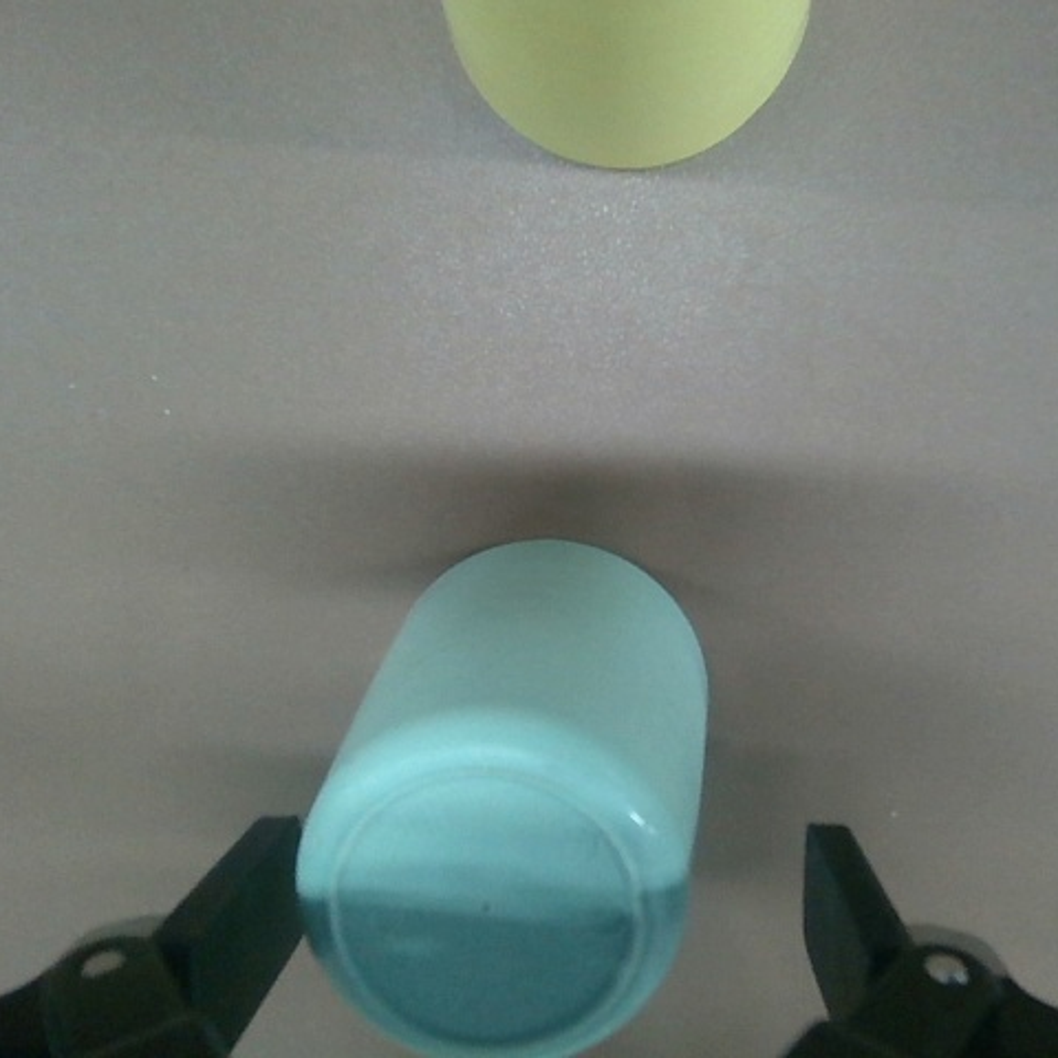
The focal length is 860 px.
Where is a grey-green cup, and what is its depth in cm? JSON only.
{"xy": [514, 827], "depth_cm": 11.5}
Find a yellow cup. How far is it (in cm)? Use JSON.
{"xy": [624, 78], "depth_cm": 14.0}
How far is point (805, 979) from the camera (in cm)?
21.2
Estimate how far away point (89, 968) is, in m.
0.103
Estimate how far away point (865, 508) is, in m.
0.191
